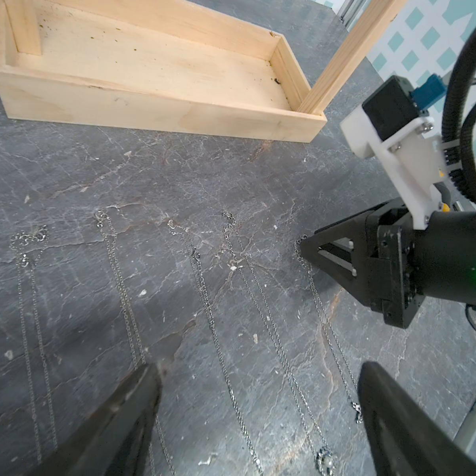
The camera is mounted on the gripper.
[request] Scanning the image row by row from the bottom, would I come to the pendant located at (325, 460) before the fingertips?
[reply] Yes
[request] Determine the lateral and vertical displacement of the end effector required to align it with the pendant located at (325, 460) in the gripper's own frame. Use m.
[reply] Right by 0.051 metres; down by 0.134 metres
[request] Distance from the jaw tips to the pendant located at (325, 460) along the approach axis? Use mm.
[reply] 37 millimetres
